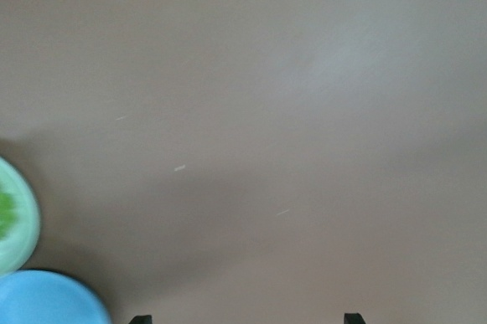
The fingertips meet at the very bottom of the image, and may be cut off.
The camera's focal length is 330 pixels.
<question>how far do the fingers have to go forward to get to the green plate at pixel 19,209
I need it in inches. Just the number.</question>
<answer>11.2</answer>
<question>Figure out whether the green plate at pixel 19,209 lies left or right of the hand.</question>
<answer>left</answer>
